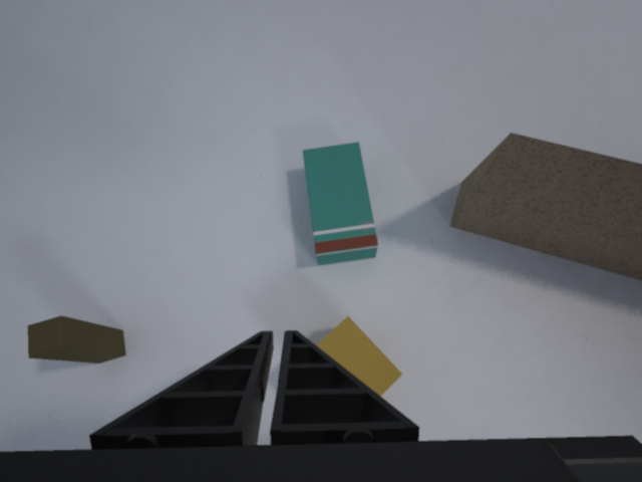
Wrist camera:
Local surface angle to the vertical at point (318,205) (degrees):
90°
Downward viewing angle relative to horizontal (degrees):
70°
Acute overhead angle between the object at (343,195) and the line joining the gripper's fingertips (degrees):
84°
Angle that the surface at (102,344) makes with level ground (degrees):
90°
